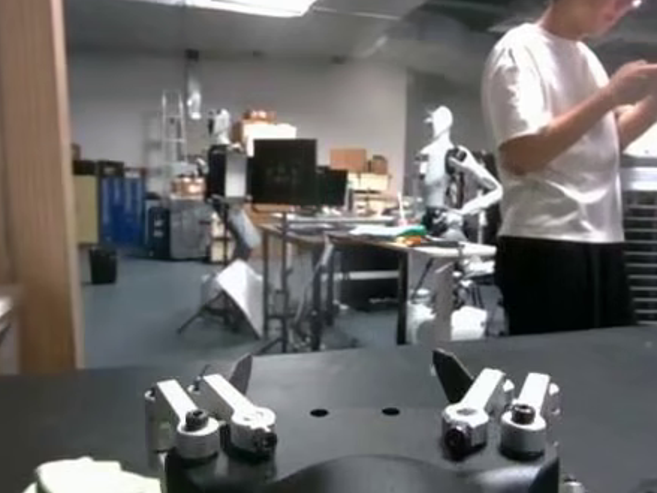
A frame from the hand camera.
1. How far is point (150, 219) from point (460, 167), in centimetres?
Approximately 519 cm
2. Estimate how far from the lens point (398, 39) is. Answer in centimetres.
Approximately 805 cm
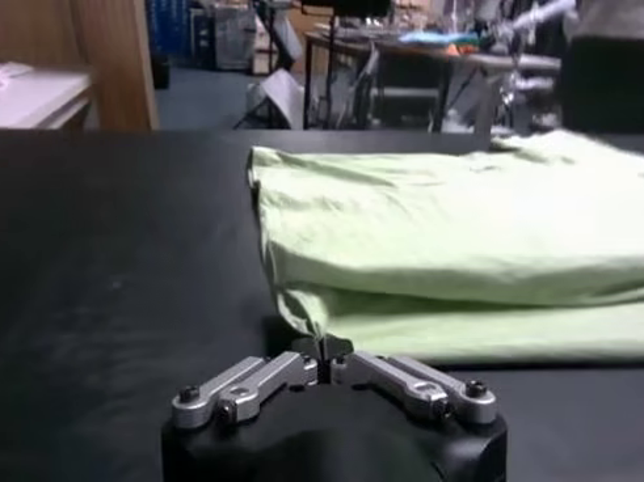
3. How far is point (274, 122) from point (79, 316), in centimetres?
Approximately 346 cm
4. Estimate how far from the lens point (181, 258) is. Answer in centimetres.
Approximately 30 cm
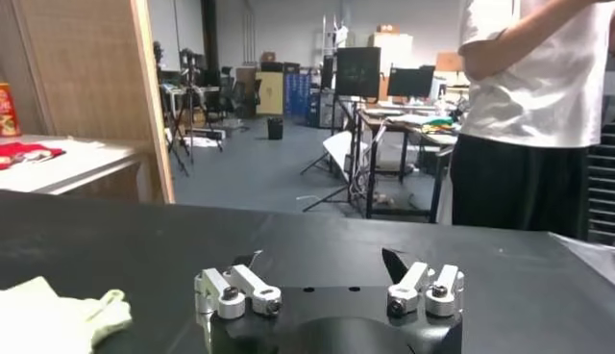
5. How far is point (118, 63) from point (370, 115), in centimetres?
Approximately 173 cm
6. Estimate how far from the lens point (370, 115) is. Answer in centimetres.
Approximately 250 cm
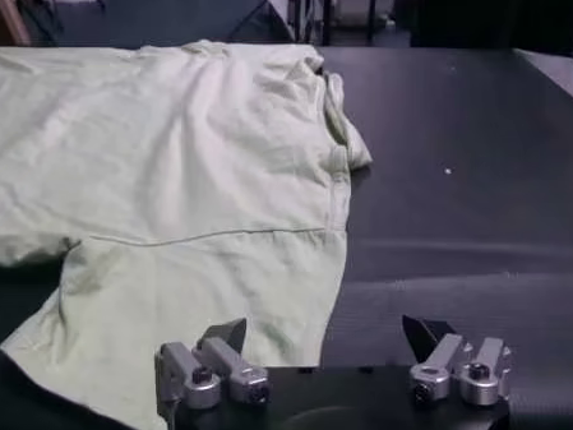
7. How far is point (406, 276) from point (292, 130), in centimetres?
Approximately 21 cm
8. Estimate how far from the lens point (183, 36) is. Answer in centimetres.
Approximately 341 cm
